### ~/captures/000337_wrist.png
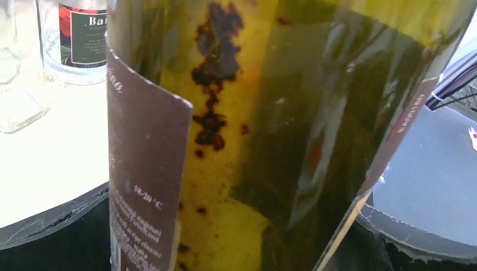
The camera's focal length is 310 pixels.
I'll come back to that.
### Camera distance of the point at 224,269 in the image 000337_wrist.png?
7.1 centimetres

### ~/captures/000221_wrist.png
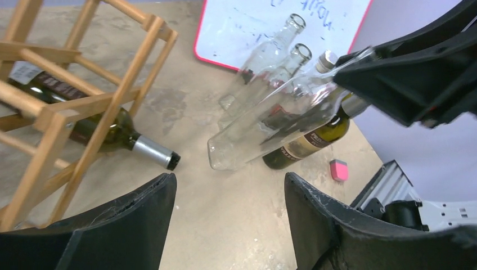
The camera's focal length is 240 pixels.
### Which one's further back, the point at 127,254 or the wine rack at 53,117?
the wine rack at 53,117

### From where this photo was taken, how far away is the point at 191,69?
57.0 centimetres

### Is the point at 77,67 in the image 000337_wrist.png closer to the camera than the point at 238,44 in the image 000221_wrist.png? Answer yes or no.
yes

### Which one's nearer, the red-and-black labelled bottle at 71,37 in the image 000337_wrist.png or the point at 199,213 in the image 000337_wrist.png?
the point at 199,213 in the image 000337_wrist.png

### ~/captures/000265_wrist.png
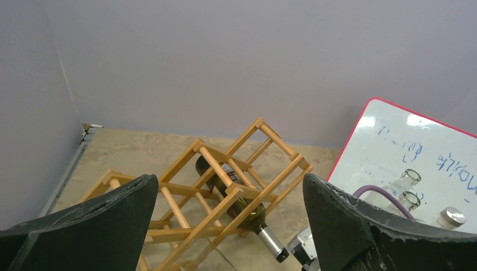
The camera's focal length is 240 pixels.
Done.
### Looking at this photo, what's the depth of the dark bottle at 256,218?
50.7 centimetres

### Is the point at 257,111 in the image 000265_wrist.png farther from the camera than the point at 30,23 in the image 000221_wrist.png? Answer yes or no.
yes

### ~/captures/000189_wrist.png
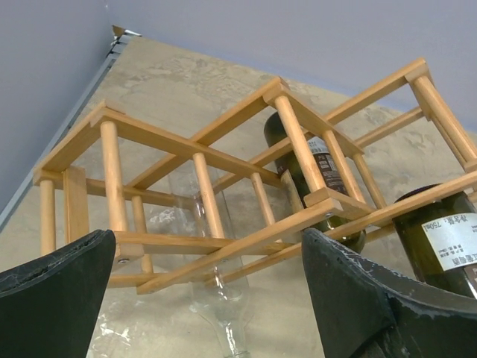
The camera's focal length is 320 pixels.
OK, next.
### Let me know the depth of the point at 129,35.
64.0 centimetres

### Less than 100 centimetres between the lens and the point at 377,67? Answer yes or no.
yes

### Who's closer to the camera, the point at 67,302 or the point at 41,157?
the point at 67,302

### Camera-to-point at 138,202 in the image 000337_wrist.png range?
6.9 centimetres

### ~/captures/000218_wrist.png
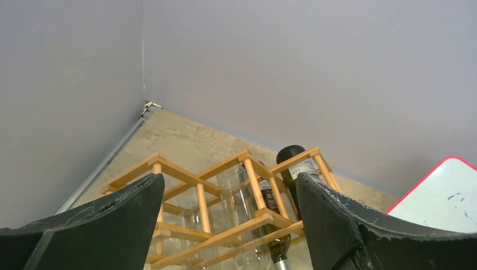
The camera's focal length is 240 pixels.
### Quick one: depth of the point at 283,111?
67.6 centimetres

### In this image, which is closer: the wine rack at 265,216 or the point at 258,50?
the wine rack at 265,216

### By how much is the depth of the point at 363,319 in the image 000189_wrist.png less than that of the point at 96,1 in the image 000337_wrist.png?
20.9 centimetres

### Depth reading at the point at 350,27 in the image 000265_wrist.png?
59.4 centimetres

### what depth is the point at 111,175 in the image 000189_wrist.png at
23.0 centimetres

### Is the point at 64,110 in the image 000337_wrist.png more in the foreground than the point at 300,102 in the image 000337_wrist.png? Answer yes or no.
no

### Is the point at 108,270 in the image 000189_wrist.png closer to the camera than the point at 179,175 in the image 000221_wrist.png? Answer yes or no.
yes

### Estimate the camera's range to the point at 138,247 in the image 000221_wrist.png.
9.2 centimetres

